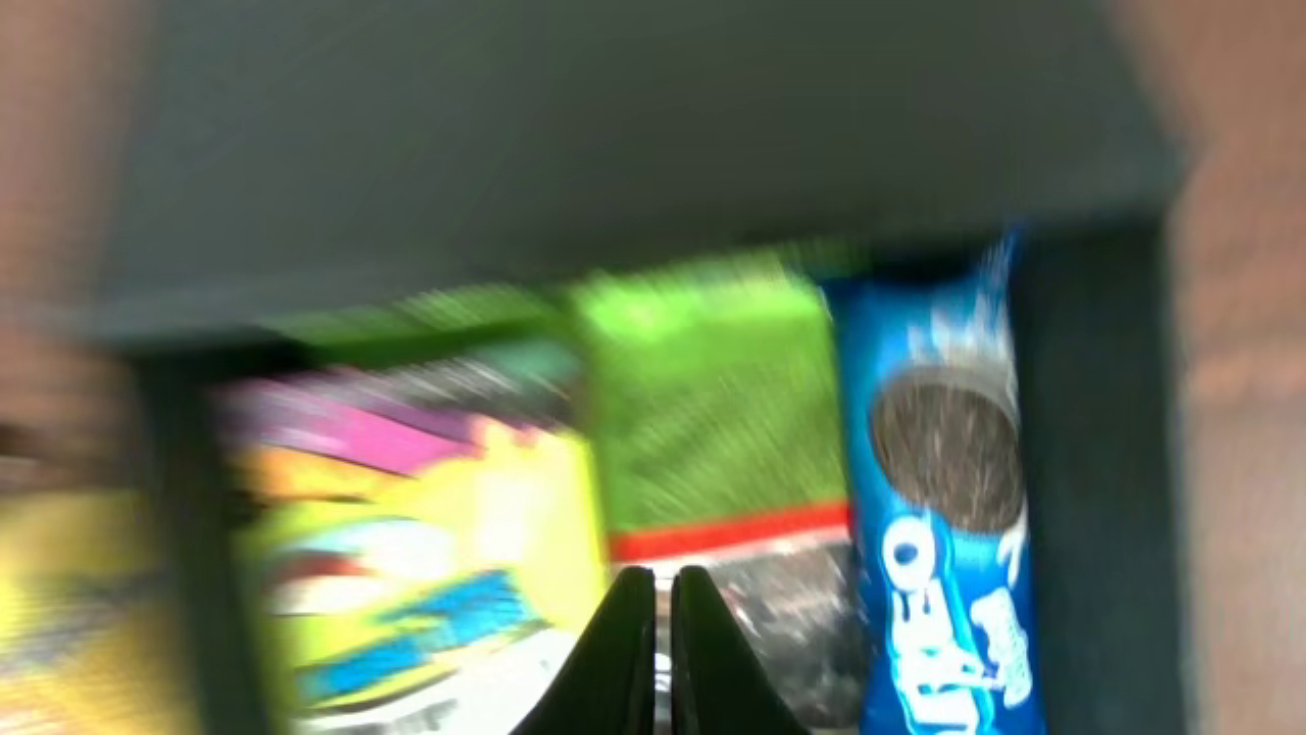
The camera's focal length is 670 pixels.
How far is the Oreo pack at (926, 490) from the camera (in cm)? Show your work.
Real size ≈ 3.7 cm
Edge pixels: (855, 495), (1020, 485)
Apparent size = √((1020 − 855)² + (495 − 485)²) = 165 px
Distance from the camera = focal length × real size ÷ apparent size = 670 × 3.7 ÷ 165 = 15.0 cm
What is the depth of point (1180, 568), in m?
0.129
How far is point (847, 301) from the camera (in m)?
0.159
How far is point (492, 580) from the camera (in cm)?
14.3
